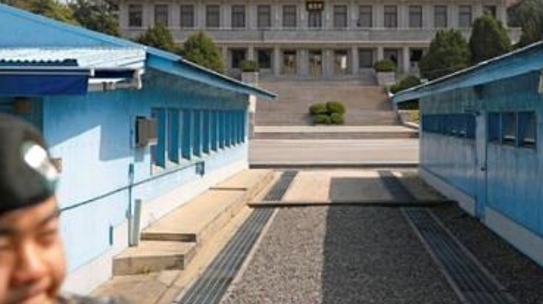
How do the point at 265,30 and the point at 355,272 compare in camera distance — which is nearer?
the point at 355,272

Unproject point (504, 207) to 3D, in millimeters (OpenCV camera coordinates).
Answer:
(4014, 964, 11746)

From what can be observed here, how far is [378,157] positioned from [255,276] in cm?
1938

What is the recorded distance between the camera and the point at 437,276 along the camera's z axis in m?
9.27

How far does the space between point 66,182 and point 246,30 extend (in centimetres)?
5134

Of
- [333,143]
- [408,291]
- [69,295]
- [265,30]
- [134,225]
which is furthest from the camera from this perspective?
[265,30]

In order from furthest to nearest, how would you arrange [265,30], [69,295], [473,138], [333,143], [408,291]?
[265,30], [333,143], [473,138], [408,291], [69,295]

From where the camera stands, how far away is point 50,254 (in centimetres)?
128

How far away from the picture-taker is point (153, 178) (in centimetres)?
1158

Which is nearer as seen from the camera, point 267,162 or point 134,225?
point 134,225

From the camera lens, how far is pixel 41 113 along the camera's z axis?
6.95 meters

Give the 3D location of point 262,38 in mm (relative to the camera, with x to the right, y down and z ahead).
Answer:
(-725, -9451, 57136)

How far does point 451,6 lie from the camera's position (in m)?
58.0

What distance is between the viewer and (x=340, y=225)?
43.8 ft

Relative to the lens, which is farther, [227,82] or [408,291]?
[227,82]

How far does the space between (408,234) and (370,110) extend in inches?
1310

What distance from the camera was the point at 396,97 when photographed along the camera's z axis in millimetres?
21980

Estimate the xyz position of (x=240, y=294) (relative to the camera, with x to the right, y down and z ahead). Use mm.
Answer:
(-382, 1770, 8505)

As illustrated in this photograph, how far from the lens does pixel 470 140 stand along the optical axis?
14425 millimetres

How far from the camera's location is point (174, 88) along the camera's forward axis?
13.2 metres

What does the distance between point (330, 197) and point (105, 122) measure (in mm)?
9052

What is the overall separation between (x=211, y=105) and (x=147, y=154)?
6.93 m

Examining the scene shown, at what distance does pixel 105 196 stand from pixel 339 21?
51.3 m
